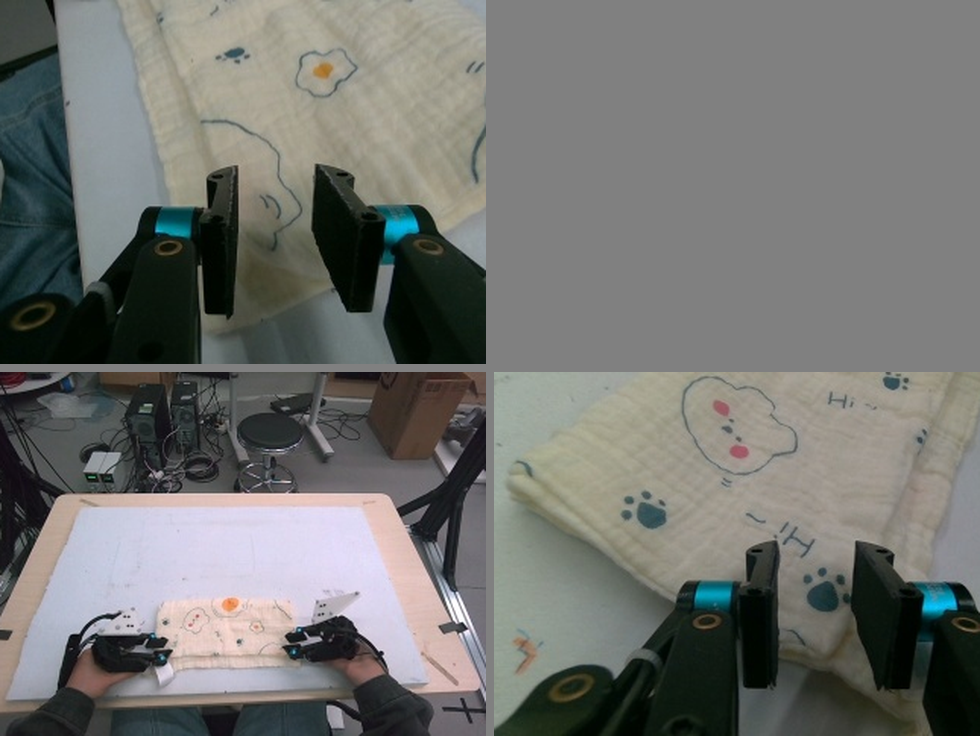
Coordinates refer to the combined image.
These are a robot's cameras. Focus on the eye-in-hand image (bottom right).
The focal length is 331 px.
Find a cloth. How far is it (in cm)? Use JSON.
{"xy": [713, 478], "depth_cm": 12.9}
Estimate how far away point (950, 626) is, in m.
0.069
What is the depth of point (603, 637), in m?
0.103
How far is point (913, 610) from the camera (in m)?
0.070
